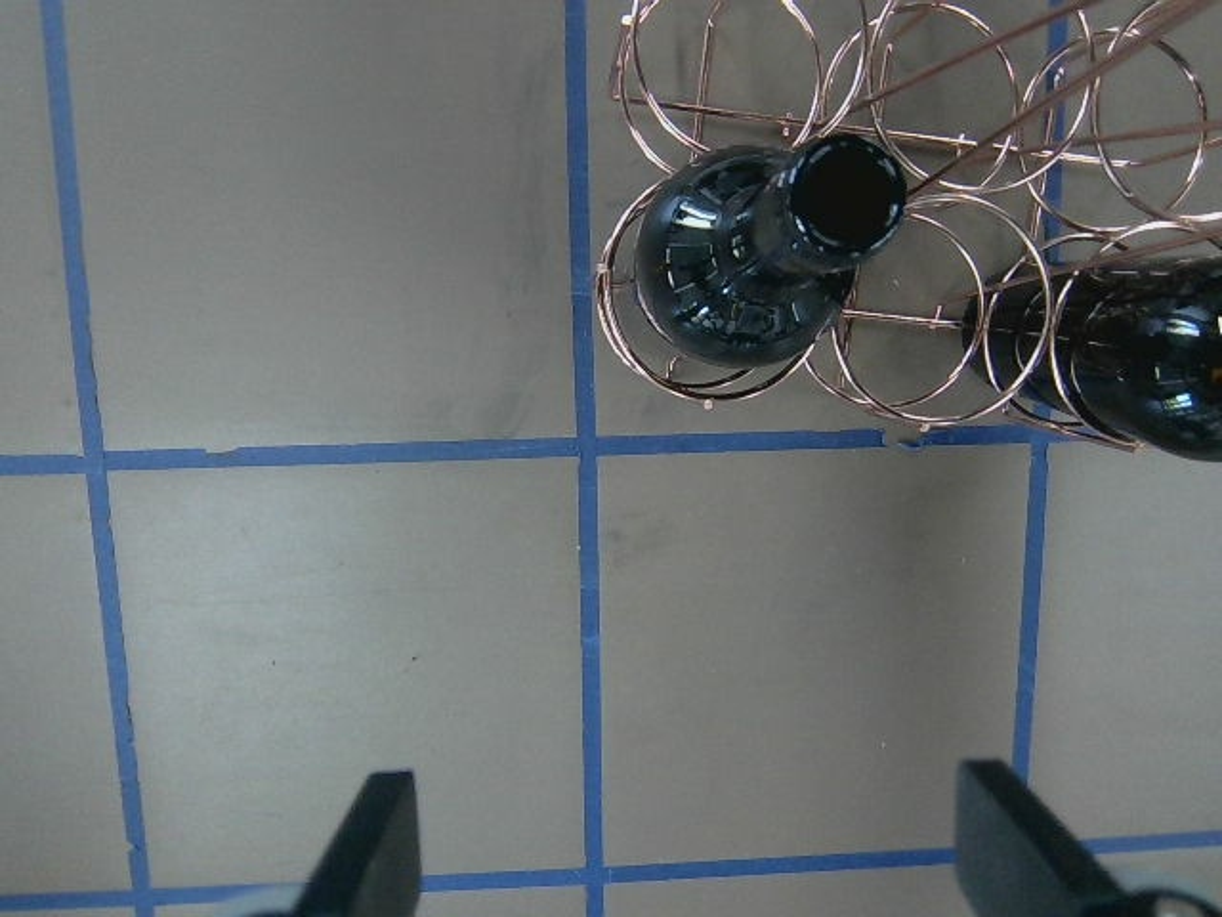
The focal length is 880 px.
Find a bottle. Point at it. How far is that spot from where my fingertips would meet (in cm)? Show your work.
Where the fingertips would meet: at (681, 784), depth ≈ 16.0 cm
Bottle: at (757, 234), depth ≈ 22.7 cm
Forward = object depth - fingertip depth = 22.7 - 16.0 = 6.7 cm
Right of the fingertips ≈ 2.4 cm
Down from the fingertips ≈ -11.6 cm
Distance = √(forward² + right² + down²) = √(6.7² + 2.4² + (-11.6)²) = 13.6 cm
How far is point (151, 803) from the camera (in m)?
0.467
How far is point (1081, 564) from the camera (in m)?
0.474
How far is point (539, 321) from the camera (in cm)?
43.9
